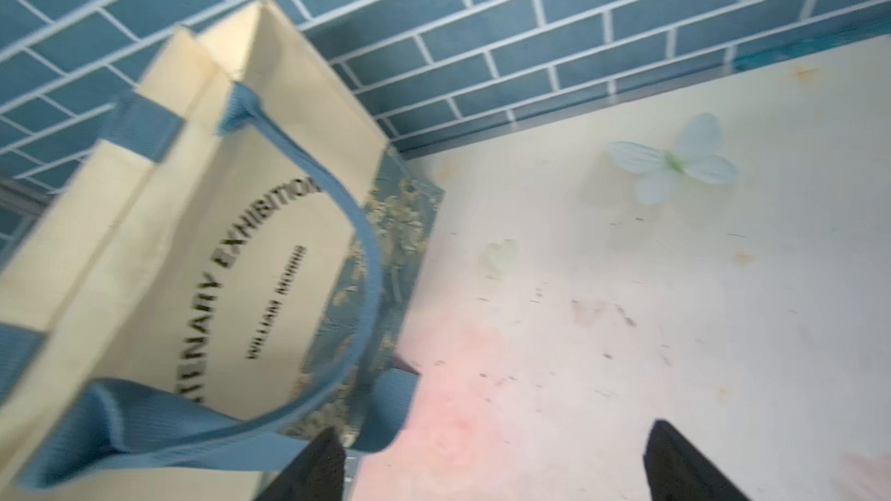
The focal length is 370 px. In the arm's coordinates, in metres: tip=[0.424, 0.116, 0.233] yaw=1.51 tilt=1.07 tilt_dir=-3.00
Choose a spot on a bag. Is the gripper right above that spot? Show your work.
Bag: at (213, 274)
Where the gripper would land: (590, 466)
Offset right in the picture ≈ -0.198 m
Offset up in the picture ≈ 0.092 m
Picture right, in the arm's axes = (cos(yaw), sin(yaw)) = (cos(1.51), sin(1.51)) = (0.061, 0.998)
Picture up, in the arm's axes = (-sin(yaw), cos(yaw)) = (-0.998, 0.061)
Move = offset right × picture right + offset up × picture up = -0.198 × (0.061, 0.998) + 0.092 × (-0.998, 0.061) = (-0.104, -0.192) m
New position = tip + move = (0.424, 0.116) + (-0.104, -0.192) = (0.320, -0.076) m
Length of the move = √((-0.104)² + (-0.192)²) = 0.218 m
Lined up (within 0.02 m)? 0.218 ≥ 0.02, so no
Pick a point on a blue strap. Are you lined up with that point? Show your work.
Blue strap: at (128, 426)
Where the gripper would land: (590, 466)
Offset right in the picture ≈ -0.196 m
Offset up in the picture ≈ 0.010 m
Picture right, in the arm's axes = (cos(yaw), sin(yaw)) = (cos(1.51), sin(1.51)) = (0.061, 0.998)
Picture up, in the arm's axes = (-sin(yaw), cos(yaw)) = (-0.998, 0.061)
Move = offset right × picture right + offset up × picture up = -0.196 × (0.061, 0.998) + 0.010 × (-0.998, 0.061) = (-0.022, -0.195) m
New position = tip + move = (0.424, 0.116) + (-0.022, -0.195) = (0.402, -0.079) m
Length of the move = √((-0.022)² + (-0.195)²) = 0.196 m
Lined up (within 0.02 m)? 0.196 ≥ 0.02, so no
